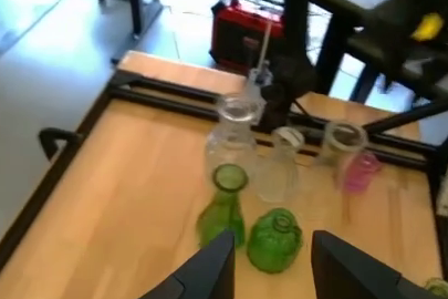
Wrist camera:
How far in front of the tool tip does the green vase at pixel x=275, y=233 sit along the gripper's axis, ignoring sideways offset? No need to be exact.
11 in
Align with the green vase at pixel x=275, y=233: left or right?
Right
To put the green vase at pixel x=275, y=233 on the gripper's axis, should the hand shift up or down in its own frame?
Down
